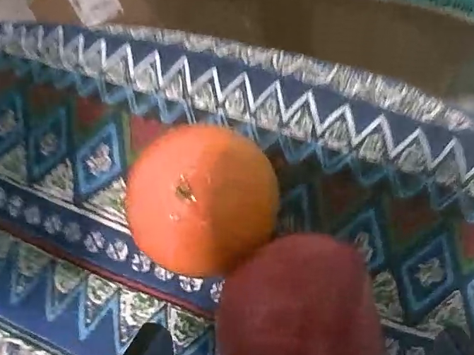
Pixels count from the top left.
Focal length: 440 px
Question: Split the photo with one vertical cut so the red apple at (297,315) and the orange at (203,194) land in different parts: is the red apple in the right or left part?
Answer: right

Question: To guide a person at the camera from the orange at (203,194) to the red apple, do I say go left or right?
Answer: right

